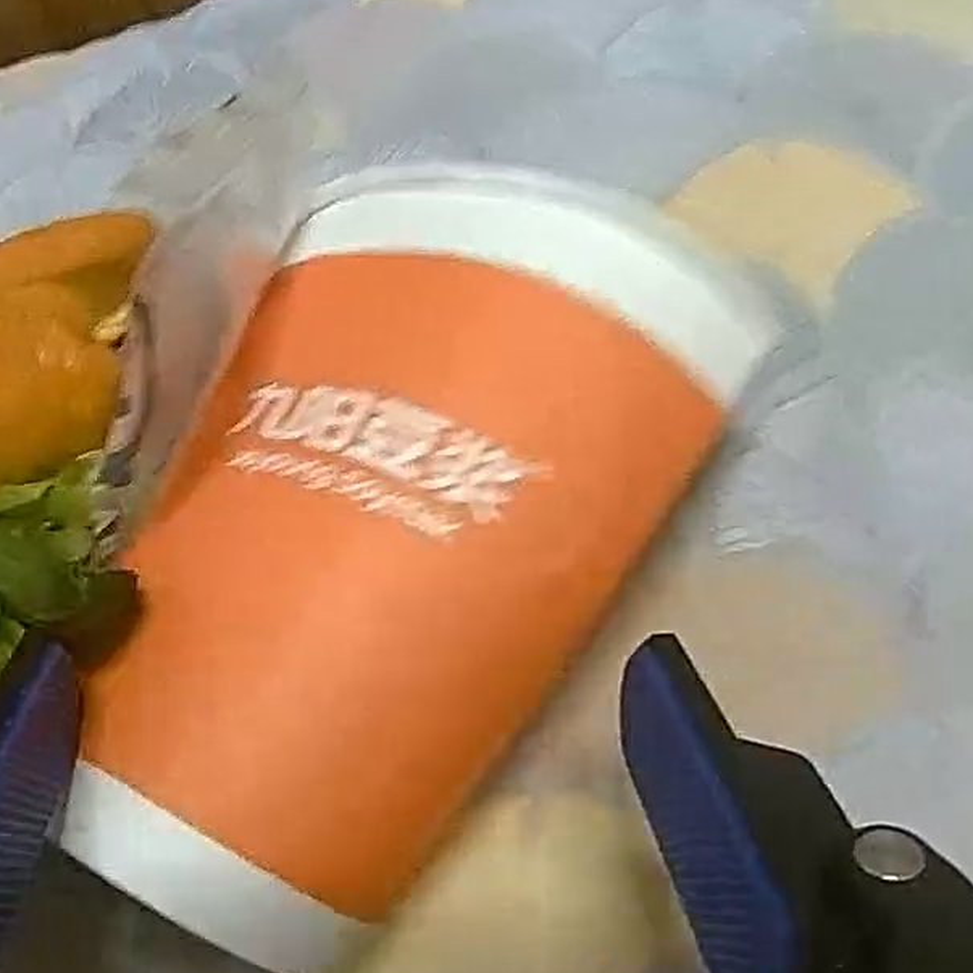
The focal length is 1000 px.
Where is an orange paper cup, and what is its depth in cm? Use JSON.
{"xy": [407, 559], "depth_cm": 12.5}
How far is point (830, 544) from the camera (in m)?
0.151
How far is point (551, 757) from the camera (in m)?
0.148
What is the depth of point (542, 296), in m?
0.140
